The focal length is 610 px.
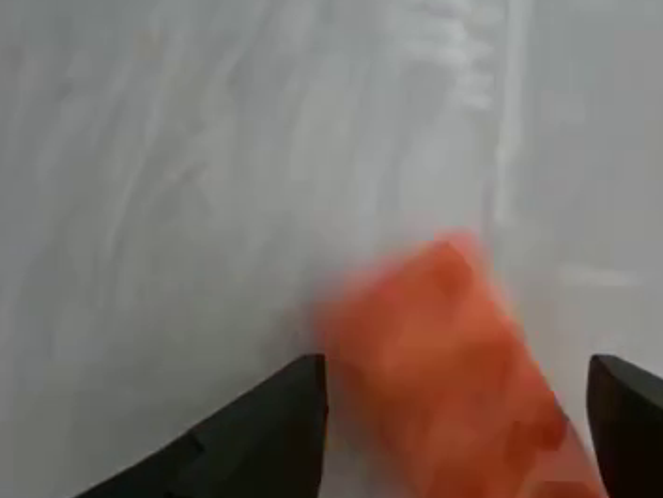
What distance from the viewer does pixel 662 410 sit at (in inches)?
3.01

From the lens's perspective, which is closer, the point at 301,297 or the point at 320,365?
the point at 320,365

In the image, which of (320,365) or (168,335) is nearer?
(320,365)

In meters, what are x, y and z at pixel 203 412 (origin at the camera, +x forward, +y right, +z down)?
(0.130, -0.026, 0.034)

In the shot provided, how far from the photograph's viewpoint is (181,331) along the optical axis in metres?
0.132

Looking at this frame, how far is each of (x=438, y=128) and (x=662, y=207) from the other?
56mm

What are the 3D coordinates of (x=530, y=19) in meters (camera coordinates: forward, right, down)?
(0.146, 0.048, -0.055)

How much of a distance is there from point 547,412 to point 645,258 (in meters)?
0.054

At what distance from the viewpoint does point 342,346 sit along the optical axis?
0.395 feet

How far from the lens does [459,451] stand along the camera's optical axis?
104mm

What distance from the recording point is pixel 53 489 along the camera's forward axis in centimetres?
12.7

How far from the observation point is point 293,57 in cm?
14.3

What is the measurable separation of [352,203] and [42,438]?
0.261 feet

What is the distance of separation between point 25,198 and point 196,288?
4.0 cm

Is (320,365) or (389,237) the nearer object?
(320,365)

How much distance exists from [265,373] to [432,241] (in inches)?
1.81

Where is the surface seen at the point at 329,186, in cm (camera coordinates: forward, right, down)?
(13.8, 0.0, -1.4)

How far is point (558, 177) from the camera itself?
139 mm

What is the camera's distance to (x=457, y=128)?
141 millimetres

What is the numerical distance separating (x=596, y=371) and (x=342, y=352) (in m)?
0.047

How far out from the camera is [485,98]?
142 mm
